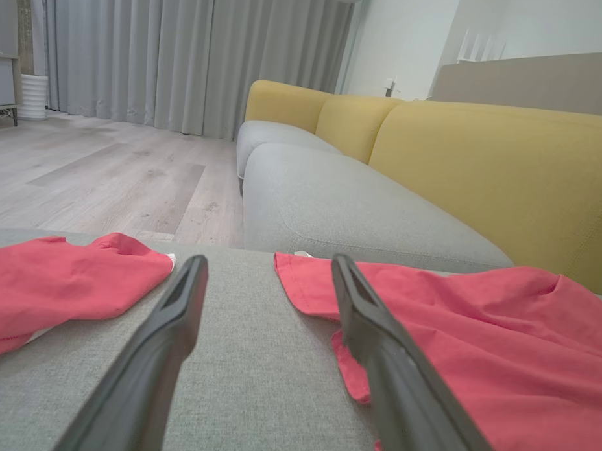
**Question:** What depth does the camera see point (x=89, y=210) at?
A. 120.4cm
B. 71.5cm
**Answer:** A

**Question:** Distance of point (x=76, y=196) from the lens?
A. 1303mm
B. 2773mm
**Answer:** A

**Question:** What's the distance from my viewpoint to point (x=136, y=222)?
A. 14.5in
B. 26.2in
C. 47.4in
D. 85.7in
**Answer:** C

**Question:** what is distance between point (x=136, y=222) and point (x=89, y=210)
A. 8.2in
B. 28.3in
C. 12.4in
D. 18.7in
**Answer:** A

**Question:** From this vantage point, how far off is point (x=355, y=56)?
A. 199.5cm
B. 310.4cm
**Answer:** B

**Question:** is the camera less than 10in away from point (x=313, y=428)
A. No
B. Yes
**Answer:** B

